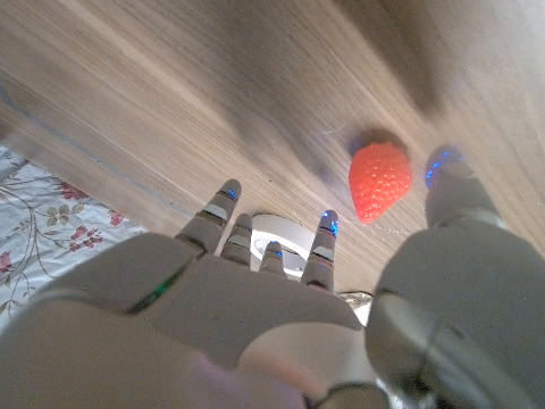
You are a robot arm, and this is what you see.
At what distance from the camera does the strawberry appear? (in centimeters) Roughly 14.3 cm.
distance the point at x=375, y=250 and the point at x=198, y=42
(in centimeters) ~23.6 cm
